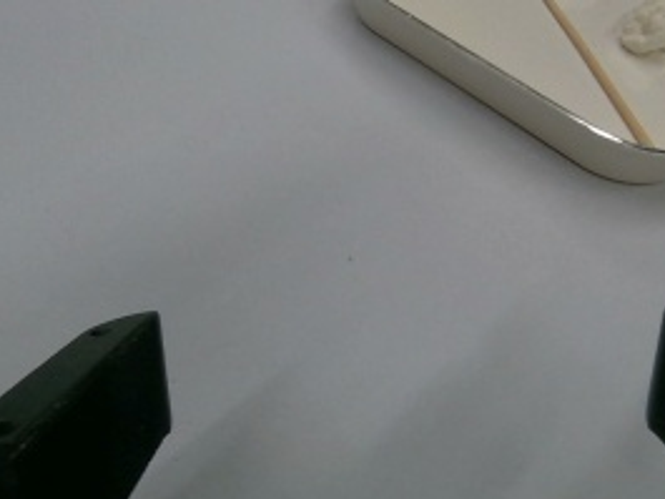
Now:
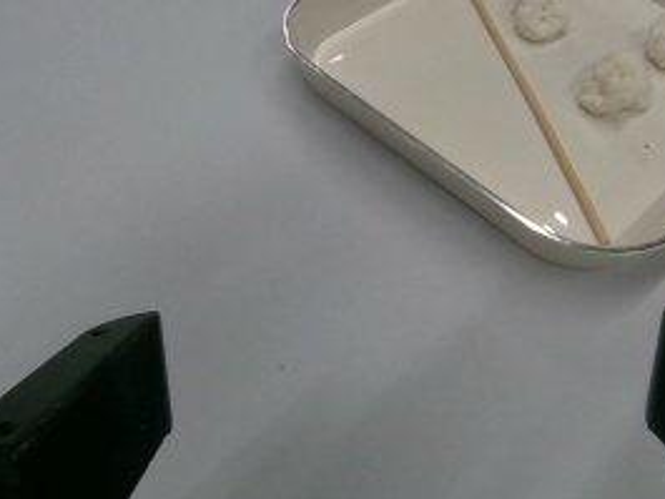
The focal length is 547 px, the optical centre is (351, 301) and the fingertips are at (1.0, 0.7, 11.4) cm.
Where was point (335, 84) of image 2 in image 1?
[393, 7]
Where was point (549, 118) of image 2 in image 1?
[594, 54]
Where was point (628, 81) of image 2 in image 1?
out of view
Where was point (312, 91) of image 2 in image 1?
[365, 27]
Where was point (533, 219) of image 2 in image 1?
[588, 122]
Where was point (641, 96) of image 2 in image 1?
out of view
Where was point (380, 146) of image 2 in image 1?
[432, 74]
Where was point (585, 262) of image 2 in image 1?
[639, 169]
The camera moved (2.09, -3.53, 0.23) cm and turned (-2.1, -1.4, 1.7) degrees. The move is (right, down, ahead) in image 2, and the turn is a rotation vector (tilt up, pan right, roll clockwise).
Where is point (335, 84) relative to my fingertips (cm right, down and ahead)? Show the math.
In image 1: (393, 7)
Lens distortion: small
Corrected for the turn = (393, 7) rotated by (2.1, 1.4, -1.7) degrees = (398, -21)
Shift in y = -21 − 84 = -105 px
Pixels from centre = -21 − 301 = -322 px
Depth = (focal length × move down − pixels from centre × move ahead) ÷ shift = (547 × (-3.53) − (-322) × 0.23) ÷ (-105) = (-1930.91 − (-74.06)) ÷ (-105) = -1856.85 ÷ (-105) = 17.7 cm
Right of the camera = (x − centre x) × depth ÷ focal length = (335 − 351) × 17.7 ÷ 547 = -0.5 cm
Down from the camera = (y − centre y) × depth ÷ focal length = (84 − 301) × 17.7 ÷ 547 = -7.0 cm
Offset = (right, down, depth) − fingertips = (-0.5, -7.0, 17.7) − (1.0, 0.7, 11.4) = (-1.5, -7.7, 6.3) cm
Between the fingers? no
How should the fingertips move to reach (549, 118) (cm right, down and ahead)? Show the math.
In image 1: (594, 54)
Lens distortion: small
Corrected for the turn = (594, 54) rotated by (2.1, 1.4, -1.7) degrees = (607, 19)
Shift in y = 19 − 118 = -99 px
Pixels from centre = 19 − 301 = -282 px
Depth = (focal length × move down − pixels from centre × move ahead) ÷ shift = (547 × (-3.53) − (-282) × 0.23) ÷ (-99) = (-1930.91 − (-64.86)) ÷ (-99) = -1866.05 ÷ (-99) = 18.8 cm
Right of the camera = (x − centre x) × depth ÷ focal length = (549 − 351) × 18.8 ÷ 547 = 6.8 cm
Down from the camera = (y − centre y) × depth ÷ focal length = (118 − 301) × 18.8 ÷ 547 = -6.3 cm
Offset = (right, down, depth) − fingertips = (6.8, -6.3, 18.8) − (1.0, 0.7, 11.4) = (5.8, -7.0, 7.4) cm
Between the fingers? no
